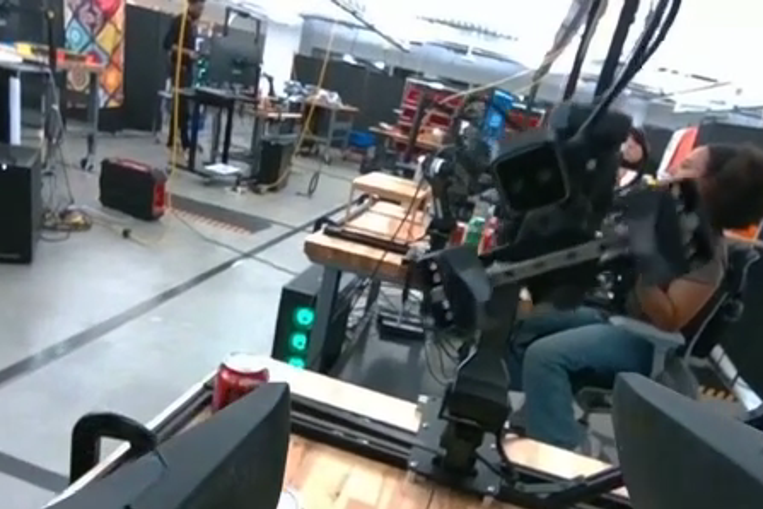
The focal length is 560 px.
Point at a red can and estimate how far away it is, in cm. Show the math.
Position in the image: (243, 373)
Opposite edges: (214, 389), (263, 359)
Apparent size = sqrt((263 - 214)^2 + (389 - 359)^2) = 57 px
Actual size: about 7.1 cm
Distance from the camera = focal length * actual size / apparent size = 560 * 7.1 / 57 = 69.8 cm
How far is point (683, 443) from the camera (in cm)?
8.0
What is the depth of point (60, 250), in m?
3.560
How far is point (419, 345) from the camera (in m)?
2.874
